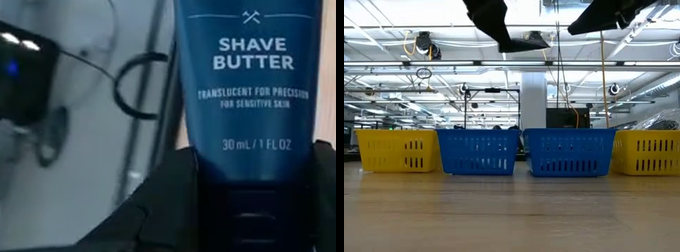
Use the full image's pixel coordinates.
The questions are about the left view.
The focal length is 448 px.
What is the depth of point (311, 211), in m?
0.09
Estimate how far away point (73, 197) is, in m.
2.09
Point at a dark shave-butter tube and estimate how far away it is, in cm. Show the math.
Location: (247, 36)
Edges: (181, 73), (318, 77)
Span in the image = √((318 − 181)² + (77 − 73)²) = 137 px
True span ≈ 3.2 cm
Depth = focal length × true span / span in the image = 448 × 3.2 / 137 = 10.5 cm
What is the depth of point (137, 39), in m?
2.06
